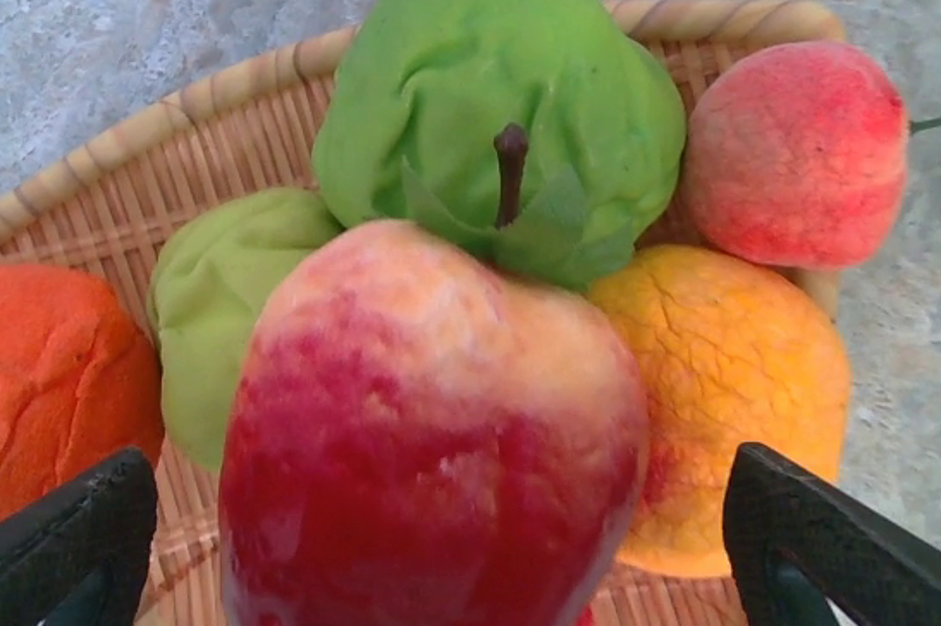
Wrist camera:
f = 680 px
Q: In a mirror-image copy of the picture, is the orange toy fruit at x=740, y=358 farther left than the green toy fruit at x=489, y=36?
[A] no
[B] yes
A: [B]
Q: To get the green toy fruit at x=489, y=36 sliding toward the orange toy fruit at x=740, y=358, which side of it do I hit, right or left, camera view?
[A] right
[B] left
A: [B]
